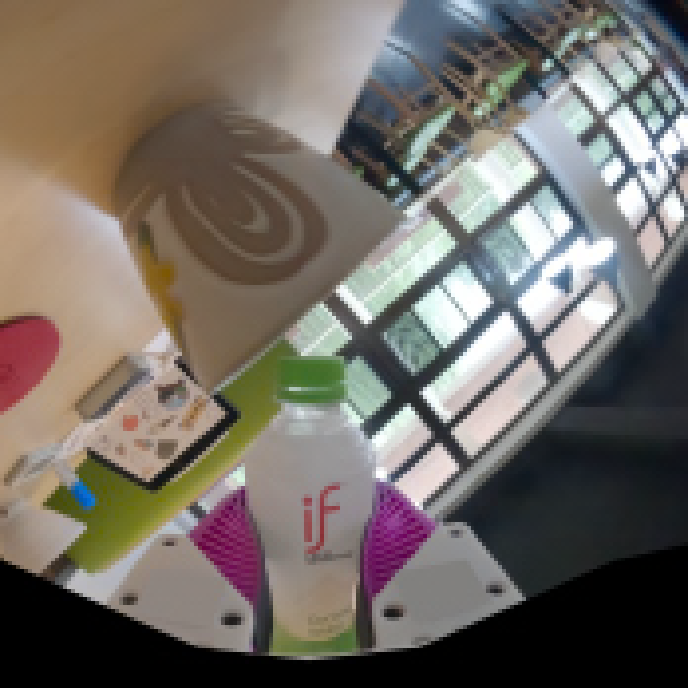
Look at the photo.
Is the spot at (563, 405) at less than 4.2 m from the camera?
Yes.
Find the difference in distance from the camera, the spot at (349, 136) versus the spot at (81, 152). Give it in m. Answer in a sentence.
It's 1.90 m deeper.
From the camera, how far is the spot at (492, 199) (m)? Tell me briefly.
Looks like 3.14 m.
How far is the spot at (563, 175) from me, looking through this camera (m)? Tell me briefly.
2.60 m.
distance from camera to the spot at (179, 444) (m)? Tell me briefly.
Somewhere near 0.58 m.
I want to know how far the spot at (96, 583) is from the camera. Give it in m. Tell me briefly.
Looks like 1.08 m.
